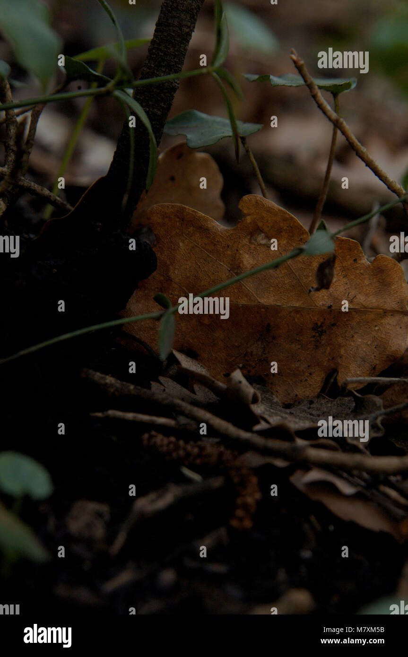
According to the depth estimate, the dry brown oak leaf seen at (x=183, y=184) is 31.6 cm from the camera.
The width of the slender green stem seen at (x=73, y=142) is 0.3 cm.
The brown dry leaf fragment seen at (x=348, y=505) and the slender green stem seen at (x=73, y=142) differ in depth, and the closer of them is the brown dry leaf fragment.
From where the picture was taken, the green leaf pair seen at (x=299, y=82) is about 26.7 cm away.
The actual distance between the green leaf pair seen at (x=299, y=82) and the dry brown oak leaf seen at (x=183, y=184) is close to 6.9 cm.
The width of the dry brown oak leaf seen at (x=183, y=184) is 3.6 cm.
